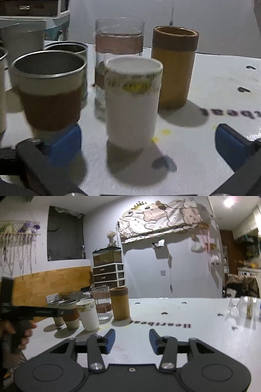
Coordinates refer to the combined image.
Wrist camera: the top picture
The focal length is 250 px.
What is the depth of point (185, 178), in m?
0.254
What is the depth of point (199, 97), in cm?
44.7
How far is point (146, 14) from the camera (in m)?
1.299
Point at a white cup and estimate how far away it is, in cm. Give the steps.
Position in the image: (133, 103)
Opposite edges: (106, 101), (158, 107)
Apparent span = √((158 - 106)² + (107 - 101)²) = 52 px
Real span ≈ 5.9 cm
Distance = focal length × real span / apparent span = 250 × 5.9 / 52 = 28.4 cm
